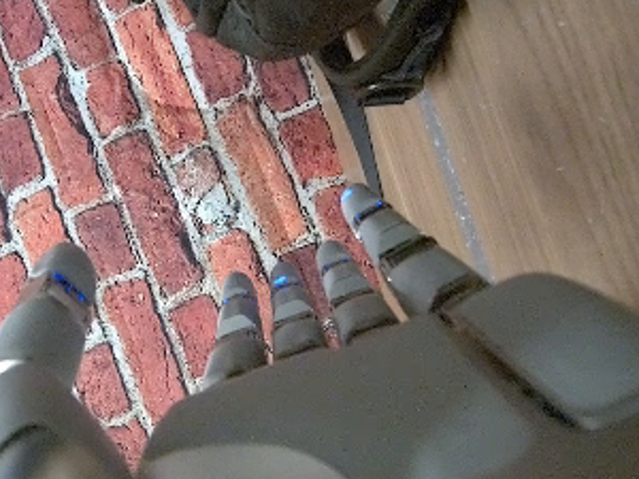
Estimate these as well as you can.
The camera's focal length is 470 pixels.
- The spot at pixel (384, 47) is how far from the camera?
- Roughly 0.232 meters from the viewpoint.
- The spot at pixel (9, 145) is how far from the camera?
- Roughly 0.536 meters from the viewpoint.
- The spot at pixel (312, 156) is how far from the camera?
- Roughly 0.575 meters from the viewpoint.
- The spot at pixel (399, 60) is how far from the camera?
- Roughly 0.243 meters from the viewpoint.
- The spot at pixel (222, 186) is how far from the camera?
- Roughly 0.560 meters from the viewpoint.
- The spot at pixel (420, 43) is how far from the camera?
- Roughly 0.238 meters from the viewpoint.
